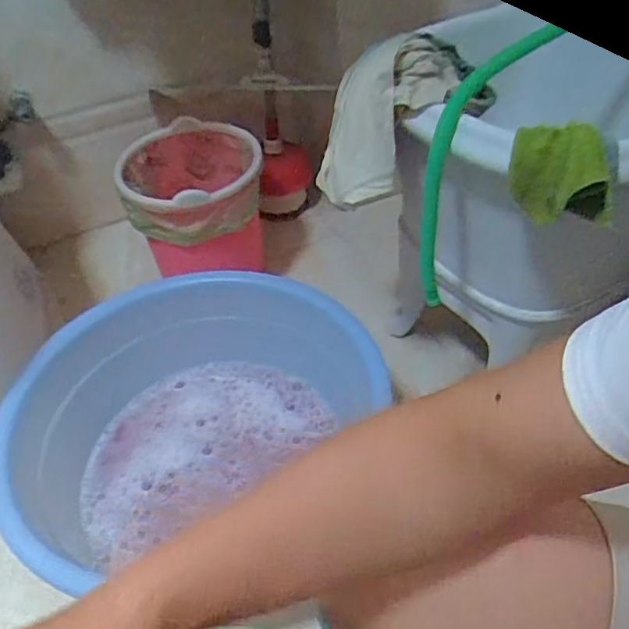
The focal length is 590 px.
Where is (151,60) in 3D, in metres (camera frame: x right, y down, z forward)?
(-0.342, -0.533, 1.243)

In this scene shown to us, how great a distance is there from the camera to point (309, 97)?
1236 millimetres

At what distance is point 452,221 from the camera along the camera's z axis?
0.716 m

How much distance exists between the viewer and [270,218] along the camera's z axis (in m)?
1.342

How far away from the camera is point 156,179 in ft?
3.972

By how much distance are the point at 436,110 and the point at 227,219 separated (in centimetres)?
46.9

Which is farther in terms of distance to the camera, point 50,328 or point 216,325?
point 50,328

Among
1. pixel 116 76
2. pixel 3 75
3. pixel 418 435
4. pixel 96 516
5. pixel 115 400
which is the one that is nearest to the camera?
pixel 418 435

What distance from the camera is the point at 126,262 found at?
136.0 centimetres

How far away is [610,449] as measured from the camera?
0.283 meters

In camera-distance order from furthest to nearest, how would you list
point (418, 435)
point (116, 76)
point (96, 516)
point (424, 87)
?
1. point (116, 76)
2. point (96, 516)
3. point (424, 87)
4. point (418, 435)

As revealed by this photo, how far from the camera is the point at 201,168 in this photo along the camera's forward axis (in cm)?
121.6

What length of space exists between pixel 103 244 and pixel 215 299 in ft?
1.693

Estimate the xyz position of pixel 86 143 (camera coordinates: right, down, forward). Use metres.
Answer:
(-0.485, -0.362, 1.258)

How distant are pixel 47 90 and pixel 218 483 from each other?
82.2 cm

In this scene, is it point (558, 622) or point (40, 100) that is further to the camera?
point (40, 100)

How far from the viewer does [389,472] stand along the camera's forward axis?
322mm

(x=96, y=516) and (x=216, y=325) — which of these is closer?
(x=96, y=516)

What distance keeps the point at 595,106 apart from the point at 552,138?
1.002 feet

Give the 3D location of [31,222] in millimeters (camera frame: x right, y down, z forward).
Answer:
(-586, -192, 1227)

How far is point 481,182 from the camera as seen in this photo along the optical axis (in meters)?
0.658

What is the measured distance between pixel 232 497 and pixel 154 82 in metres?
0.916

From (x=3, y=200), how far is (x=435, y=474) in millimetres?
1118
